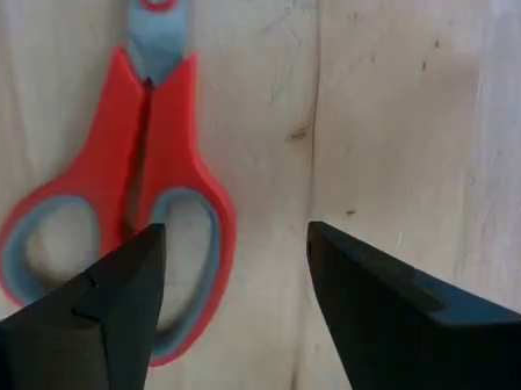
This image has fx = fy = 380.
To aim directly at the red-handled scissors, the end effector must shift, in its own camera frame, up.
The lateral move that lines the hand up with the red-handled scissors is 27 millimetres left.
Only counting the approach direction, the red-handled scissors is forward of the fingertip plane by 15 millimetres.
